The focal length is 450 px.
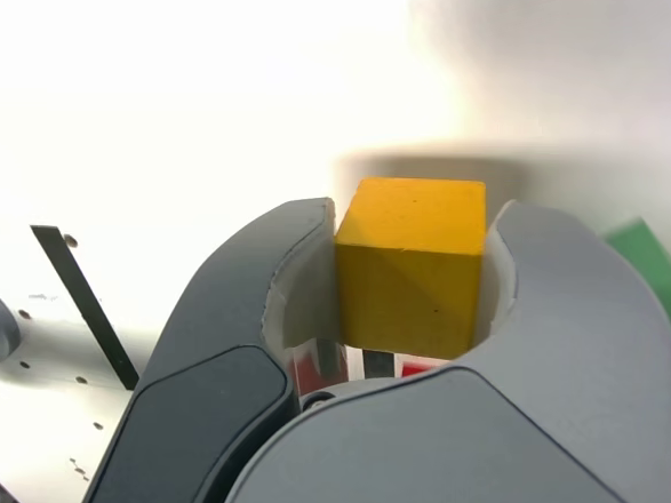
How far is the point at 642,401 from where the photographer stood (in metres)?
0.06

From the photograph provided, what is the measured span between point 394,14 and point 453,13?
0.064ft

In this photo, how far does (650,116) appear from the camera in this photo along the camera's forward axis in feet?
0.50

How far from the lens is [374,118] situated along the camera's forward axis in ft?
0.57

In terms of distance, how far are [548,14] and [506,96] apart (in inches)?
1.10

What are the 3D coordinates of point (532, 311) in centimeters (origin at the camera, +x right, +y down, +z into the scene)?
(3.1, 1.0, 7.1)

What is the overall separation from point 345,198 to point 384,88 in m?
0.05

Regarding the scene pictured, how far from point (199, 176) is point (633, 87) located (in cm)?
17.7

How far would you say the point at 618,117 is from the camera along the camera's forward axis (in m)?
0.15

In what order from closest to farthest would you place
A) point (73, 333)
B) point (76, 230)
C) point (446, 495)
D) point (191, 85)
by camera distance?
point (446, 495), point (191, 85), point (76, 230), point (73, 333)

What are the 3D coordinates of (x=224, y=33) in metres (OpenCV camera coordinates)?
(-0.042, -0.083, 0.168)

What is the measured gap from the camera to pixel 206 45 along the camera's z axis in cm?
17.3

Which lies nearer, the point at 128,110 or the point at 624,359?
the point at 624,359

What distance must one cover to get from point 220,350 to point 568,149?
149mm

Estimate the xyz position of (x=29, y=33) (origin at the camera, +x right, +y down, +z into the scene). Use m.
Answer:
(-0.131, -0.093, 0.187)

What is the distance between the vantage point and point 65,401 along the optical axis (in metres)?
0.38

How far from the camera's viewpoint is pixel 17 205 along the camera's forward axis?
0.25m

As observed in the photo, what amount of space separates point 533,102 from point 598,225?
0.197 feet

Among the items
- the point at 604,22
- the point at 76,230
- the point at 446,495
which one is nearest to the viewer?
the point at 446,495

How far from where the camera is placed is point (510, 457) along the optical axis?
2.06 inches

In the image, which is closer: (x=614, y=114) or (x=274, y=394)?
(x=274, y=394)

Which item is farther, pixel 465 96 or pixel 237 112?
pixel 237 112

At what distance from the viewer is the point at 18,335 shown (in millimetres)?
330
